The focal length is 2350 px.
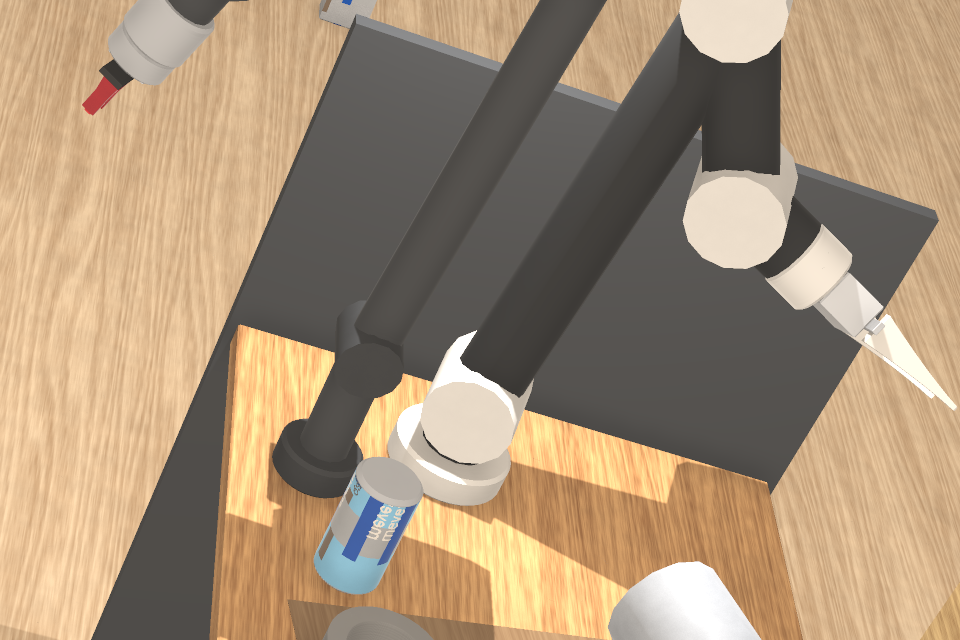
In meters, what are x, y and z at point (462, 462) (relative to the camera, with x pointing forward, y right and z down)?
(2.339, -0.017, 0.142)

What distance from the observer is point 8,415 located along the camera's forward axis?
3552 millimetres

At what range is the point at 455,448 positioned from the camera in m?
2.33

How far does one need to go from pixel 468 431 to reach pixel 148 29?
0.55 metres

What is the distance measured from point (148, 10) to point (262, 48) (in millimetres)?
2785

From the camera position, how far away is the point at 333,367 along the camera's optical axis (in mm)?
2242

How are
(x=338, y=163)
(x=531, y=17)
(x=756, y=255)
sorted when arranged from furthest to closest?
(x=338, y=163)
(x=756, y=255)
(x=531, y=17)

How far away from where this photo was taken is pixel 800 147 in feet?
17.68

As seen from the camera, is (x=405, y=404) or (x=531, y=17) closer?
(x=531, y=17)

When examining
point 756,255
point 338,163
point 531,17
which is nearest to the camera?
point 531,17

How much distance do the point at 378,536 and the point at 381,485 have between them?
0.05m

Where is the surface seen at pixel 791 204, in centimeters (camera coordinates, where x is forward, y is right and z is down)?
(217.9, 28.9, -10.7)

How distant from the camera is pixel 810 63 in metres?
5.79

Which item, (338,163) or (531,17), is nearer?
(531,17)

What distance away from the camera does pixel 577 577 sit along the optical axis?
2350 millimetres

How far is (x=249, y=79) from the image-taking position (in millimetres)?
4640

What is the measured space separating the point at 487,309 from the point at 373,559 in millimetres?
396

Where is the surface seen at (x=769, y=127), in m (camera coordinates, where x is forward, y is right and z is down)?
(2.130, 0.263, -0.175)

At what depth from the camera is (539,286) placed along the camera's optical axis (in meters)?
2.24

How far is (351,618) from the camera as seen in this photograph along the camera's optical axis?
2.09 m

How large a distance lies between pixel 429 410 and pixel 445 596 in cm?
19.0

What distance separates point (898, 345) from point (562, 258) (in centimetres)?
32.4
